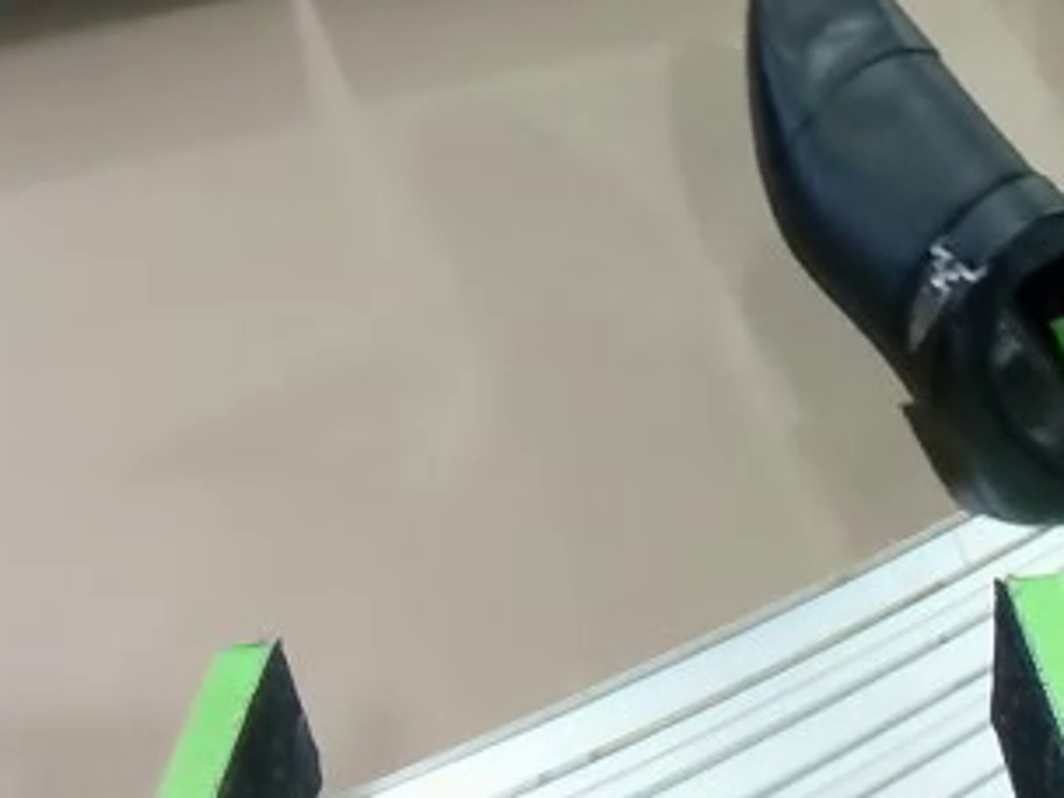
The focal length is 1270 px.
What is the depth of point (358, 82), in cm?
57.1
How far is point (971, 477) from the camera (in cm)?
50.3
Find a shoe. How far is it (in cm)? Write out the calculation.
Location: (915, 215)
Edge pixels: (832, 299), (1027, 169)
Size in the image = √((1027 - 832)² + (299 - 169)²) = 234 px
Physical size ≈ 9.6 cm
Distance = focal length × physical size / size in the image = 1270 × 9.6 / 234 = 52.1 cm
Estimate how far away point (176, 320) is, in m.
0.512
